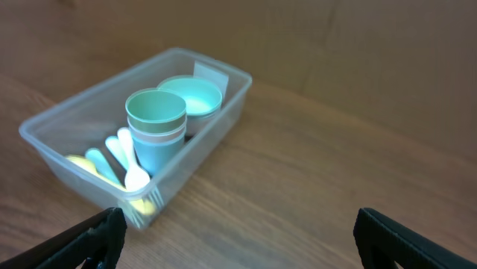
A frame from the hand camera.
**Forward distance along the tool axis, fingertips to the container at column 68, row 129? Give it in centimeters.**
roughly 23.8 cm

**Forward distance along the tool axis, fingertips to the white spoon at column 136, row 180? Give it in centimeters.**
roughly 21.0 cm

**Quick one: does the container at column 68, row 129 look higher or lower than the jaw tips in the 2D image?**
higher

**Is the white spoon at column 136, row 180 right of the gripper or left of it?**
left

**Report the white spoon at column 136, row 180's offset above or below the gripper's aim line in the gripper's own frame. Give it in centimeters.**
down 13.1 cm

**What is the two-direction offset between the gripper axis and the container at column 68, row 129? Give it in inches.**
left 9.4 in / down 2.6 in

